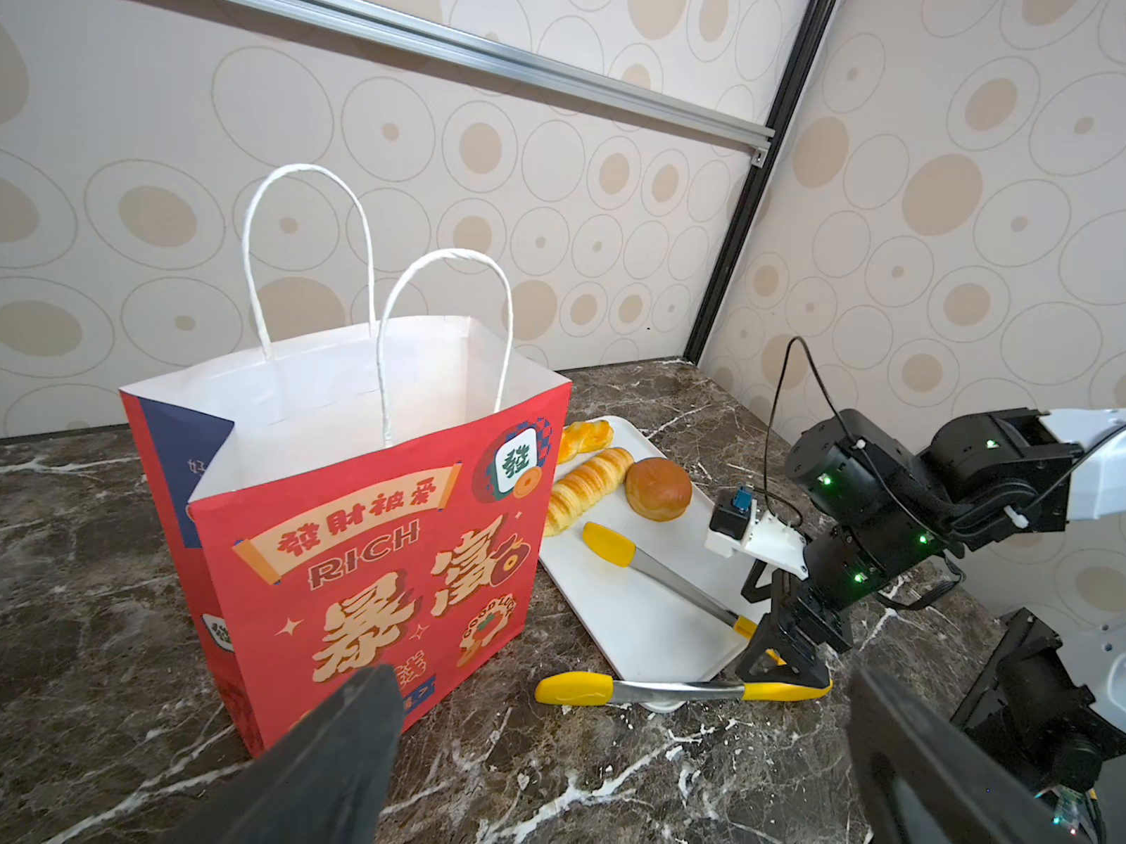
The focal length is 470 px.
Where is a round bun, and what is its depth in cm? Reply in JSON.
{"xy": [658, 484], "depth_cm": 63.7}
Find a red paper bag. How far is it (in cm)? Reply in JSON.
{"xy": [301, 449], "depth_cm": 31.4}
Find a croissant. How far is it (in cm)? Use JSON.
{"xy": [602, 472], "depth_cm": 64.3}
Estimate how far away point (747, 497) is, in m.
0.42
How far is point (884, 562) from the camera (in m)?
0.37
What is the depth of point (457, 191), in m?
0.64
